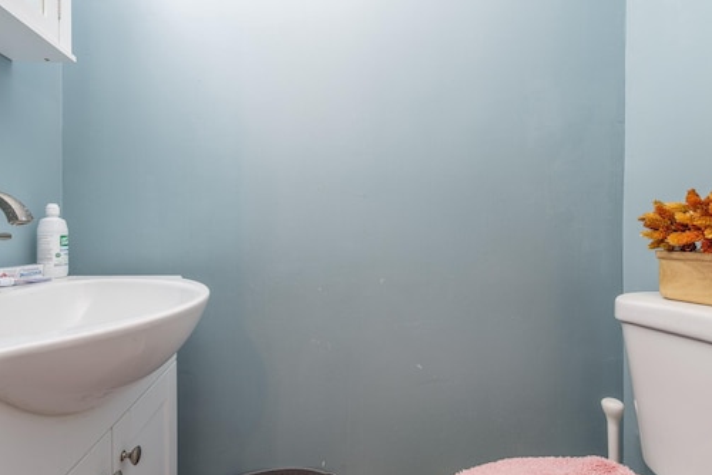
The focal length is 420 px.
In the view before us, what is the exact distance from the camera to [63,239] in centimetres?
92

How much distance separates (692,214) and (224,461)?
122cm

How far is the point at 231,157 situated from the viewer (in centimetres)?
111

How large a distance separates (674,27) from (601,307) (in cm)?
77

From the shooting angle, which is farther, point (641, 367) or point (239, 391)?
point (239, 391)

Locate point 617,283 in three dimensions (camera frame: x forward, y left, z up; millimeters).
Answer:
(1297, -757, -137)

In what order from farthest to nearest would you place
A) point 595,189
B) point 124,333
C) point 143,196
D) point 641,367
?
point 595,189 > point 143,196 > point 641,367 > point 124,333

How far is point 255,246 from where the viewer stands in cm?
112

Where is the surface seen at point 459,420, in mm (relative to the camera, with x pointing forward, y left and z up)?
(1207, -288, -521)

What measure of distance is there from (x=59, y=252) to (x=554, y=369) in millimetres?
1349

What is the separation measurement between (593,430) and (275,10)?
1.49m

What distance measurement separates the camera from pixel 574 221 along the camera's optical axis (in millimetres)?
1273

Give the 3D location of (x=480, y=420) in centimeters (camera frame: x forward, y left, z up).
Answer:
(122, -35, -52)

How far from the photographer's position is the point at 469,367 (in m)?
1.21

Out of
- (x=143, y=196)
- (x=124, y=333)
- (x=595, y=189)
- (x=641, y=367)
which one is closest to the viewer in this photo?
(x=124, y=333)

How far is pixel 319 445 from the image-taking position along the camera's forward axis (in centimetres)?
115

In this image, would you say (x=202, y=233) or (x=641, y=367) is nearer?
(x=641, y=367)

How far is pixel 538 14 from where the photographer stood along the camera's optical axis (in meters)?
1.26

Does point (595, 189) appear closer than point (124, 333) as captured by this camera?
No

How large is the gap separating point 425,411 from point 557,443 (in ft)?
1.33

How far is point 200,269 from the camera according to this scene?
3.61 feet

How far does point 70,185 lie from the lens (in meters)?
1.05

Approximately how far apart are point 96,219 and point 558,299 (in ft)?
4.30
